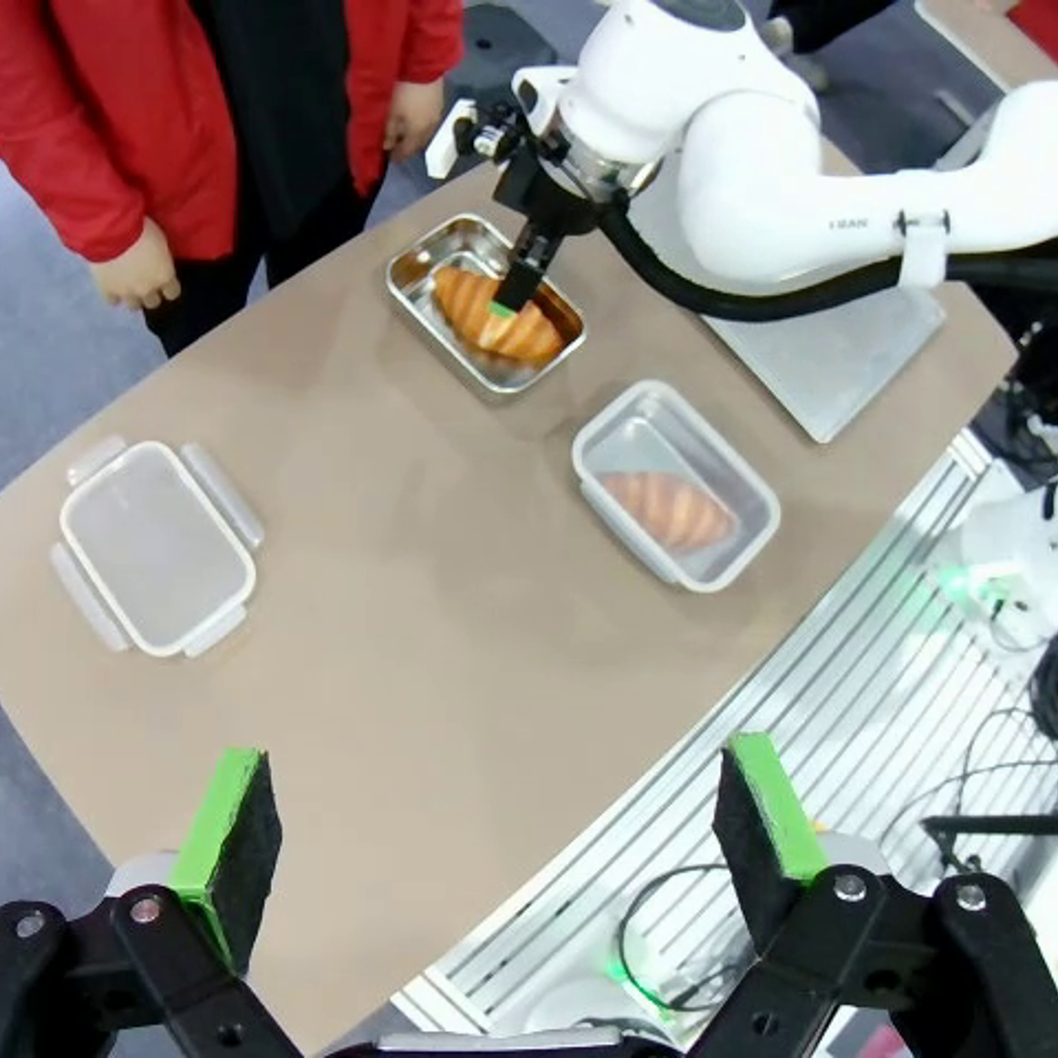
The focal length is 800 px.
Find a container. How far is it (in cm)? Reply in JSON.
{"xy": [646, 428], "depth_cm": 78.4}
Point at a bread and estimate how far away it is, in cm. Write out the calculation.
Location: (525, 336)
Edge pixels: (436, 287), (558, 348)
Apparent size = sqrt((558 - 436)^2 + (348 - 287)^2) = 136 px
Actual size ≈ 13.6 cm
Depth = focal length * actual size / apparent size = 800 * 13.6 / 136 = 80.0 cm
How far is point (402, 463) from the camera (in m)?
0.742
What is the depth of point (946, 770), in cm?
89.6
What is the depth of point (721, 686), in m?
0.732
